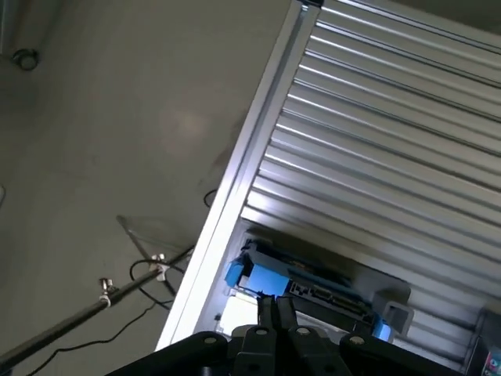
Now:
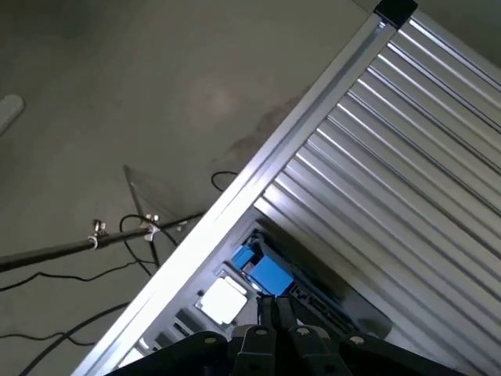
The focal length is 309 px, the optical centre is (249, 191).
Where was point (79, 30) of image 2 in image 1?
[34, 101]
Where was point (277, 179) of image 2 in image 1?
[255, 184]
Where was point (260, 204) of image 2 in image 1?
[246, 213]
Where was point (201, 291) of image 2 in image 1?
[218, 315]
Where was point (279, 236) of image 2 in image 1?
[276, 238]
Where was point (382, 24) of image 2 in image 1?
[305, 7]
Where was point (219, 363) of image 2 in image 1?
on the gripper
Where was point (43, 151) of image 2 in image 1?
[35, 227]
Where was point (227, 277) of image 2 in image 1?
[237, 293]
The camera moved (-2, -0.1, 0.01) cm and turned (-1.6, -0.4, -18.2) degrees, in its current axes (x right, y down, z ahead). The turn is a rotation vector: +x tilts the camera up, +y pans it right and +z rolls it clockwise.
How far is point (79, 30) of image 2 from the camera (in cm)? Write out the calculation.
Match in image 1: (34, 101)
Lens distortion: small
Without the rotation = (34, 101) rotated by (1.6, 0.4, 18.2) degrees = (75, 29)
Shift in x = 75 - 79 = -4 px, too small to triangulate
Depth by eye ~ 132.6 cm
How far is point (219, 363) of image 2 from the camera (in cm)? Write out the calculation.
Match in image 1: it moves with the camera, so can't triangulate
Depth by eye ~ 10.0 cm
